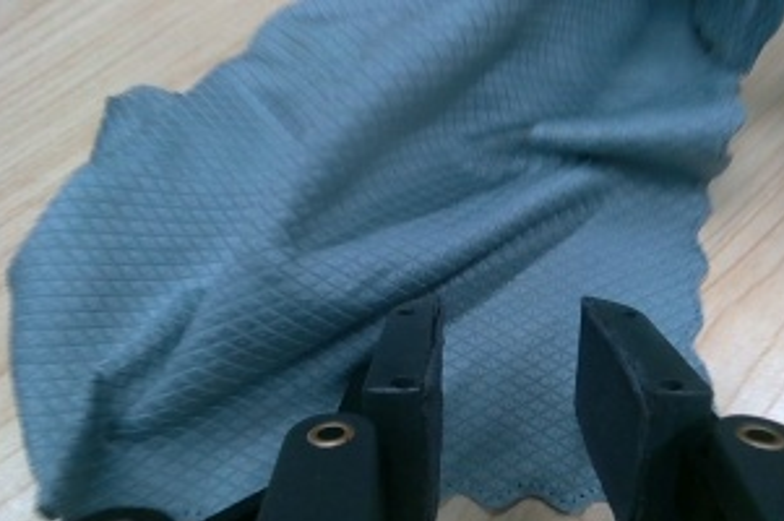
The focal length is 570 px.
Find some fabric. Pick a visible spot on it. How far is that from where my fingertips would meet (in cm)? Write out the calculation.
Where the fingertips would meet: pixel (504, 350), depth ≈ 11.4 cm
Fabric: pixel (462, 149), depth ≈ 13.1 cm
Ahead = object depth - fingertip depth = 13.1 - 11.4 = 1.7 cm
Right of the fingertips ≈ -0.8 cm
Down from the fingertips ≈ -4.5 cm
Total distance = sqrt(ahead^2 + right^2 + down^2) = sqrt(1.7^2 + (-0.8)^2 + (-4.5)^2) = 4.9 cm
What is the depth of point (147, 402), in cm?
9.8
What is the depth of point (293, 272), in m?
0.114
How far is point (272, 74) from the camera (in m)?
0.135
